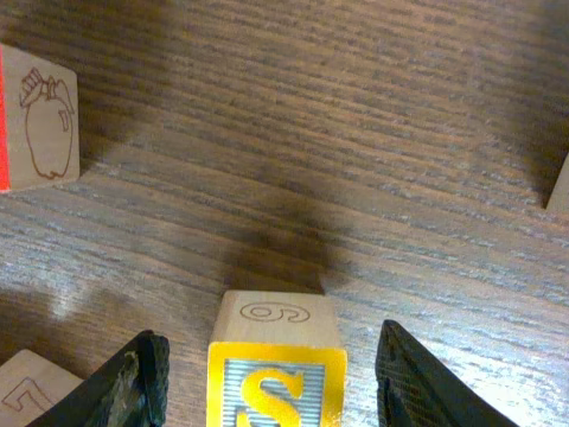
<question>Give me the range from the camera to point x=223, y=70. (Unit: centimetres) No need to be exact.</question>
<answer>approximately 10 cm</answer>
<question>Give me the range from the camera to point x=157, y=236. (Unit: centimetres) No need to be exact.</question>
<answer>approximately 11 cm</answer>
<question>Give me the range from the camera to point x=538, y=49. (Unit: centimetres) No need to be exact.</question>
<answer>approximately 11 cm</answer>
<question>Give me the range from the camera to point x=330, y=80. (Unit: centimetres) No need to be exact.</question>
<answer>approximately 11 cm</answer>
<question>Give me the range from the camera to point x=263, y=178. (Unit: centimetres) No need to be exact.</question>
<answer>approximately 11 cm</answer>
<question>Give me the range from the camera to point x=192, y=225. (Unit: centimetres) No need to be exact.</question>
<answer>approximately 11 cm</answer>
